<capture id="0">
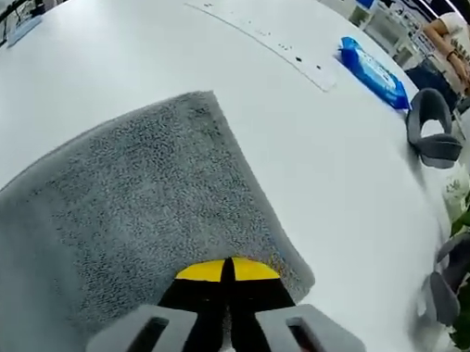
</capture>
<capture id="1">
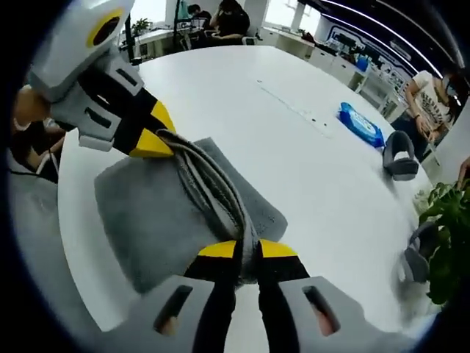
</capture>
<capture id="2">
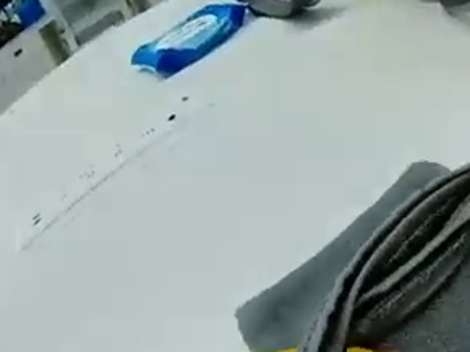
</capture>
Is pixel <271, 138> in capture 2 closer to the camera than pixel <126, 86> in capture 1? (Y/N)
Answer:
N.
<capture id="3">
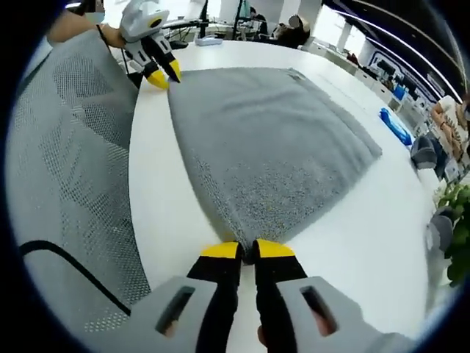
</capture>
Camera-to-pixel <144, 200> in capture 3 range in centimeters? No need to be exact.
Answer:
~13 centimetres.
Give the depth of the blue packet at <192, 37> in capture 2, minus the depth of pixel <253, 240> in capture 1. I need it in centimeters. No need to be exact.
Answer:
37 centimetres.
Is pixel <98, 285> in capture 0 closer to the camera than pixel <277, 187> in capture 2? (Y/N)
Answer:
Y.
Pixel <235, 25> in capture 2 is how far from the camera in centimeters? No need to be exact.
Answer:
~51 centimetres.
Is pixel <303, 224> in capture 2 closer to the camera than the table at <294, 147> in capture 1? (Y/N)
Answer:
Y.
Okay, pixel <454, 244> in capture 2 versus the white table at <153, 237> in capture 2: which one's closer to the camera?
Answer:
Pixel <454, 244> in capture 2.
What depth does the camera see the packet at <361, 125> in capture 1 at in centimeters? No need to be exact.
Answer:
~34 centimetres.
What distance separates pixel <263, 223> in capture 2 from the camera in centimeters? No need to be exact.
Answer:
~24 centimetres.
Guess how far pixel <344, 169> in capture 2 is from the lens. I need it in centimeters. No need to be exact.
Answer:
~25 centimetres.
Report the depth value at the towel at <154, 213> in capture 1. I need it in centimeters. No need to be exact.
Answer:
~13 centimetres.
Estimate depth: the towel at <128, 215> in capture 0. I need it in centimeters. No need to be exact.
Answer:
~11 centimetres.
